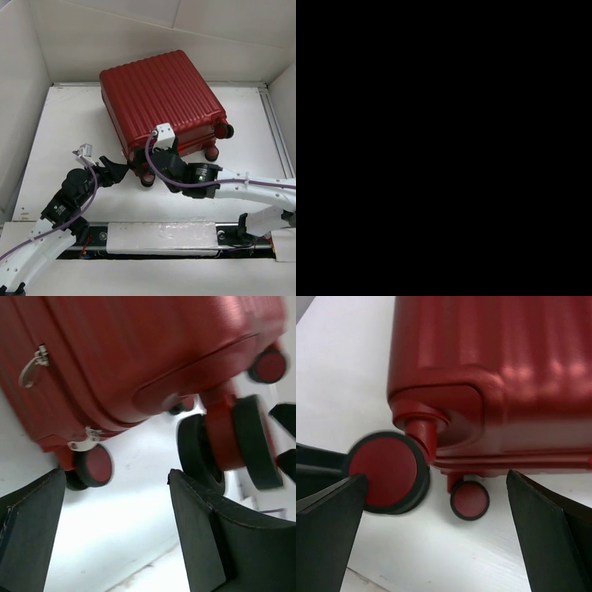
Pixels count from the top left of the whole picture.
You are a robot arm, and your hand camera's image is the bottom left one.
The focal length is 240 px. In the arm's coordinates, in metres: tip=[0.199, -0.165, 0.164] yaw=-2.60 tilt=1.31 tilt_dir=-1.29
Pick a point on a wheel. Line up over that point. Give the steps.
Wheel: at (93, 465)
Going straight down, the gripper lands at: (16, 495)
Error right in the picture ≈ 0.067 m
Error up in the picture ≈ 0.036 m
Picture right, in the arm's axes = (cos(yaw), sin(yaw)) = (cos(-2.60), sin(-2.60)) = (-0.857, -0.516)
Picture up, in the arm's axes = (-sin(yaw), cos(yaw)) = (0.516, -0.857)
Move = error right · picture right + error up · picture up = 0.067 · (-0.857, -0.516) + 0.036 · (0.516, -0.857) = (-0.039, -0.065) m
New position = tip + move = (0.199, -0.165) + (-0.039, -0.065) = (0.160, -0.230) m
Length of the move = √((-0.039)² + (-0.065)²) = 0.076 m
Lined up to begin with (within 0.02 m)? 0.076 ≥ 0.02, so no
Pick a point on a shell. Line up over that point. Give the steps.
Shell: at (131, 357)
Going straight down, the gripper lands at: (16, 495)
Error right in the picture ≈ -0.012 m, after correcting for the viewing angle (in raw pixels, the point is right of the landing spot)
Error up in the picture ≈ 0.065 m
Picture right, in the arm's axes = (cos(yaw), sin(yaw)) = (cos(-2.60), sin(-2.60)) = (-0.857, -0.516)
Picture up, in the arm's axes = (-sin(yaw), cos(yaw)) = (0.516, -0.857)
Move = error right · picture right + error up · picture up = -0.012 · (-0.857, -0.516) + 0.065 · (0.516, -0.857) = (0.044, -0.050) m
New position = tip + move = (0.199, -0.165) + (0.044, -0.050) = (0.243, -0.215) m
Length of the move = √(0.044² + (-0.050)²) = 0.067 m
Lined up to begin with (within 0.02 m)? 0.067 ≥ 0.02, so no
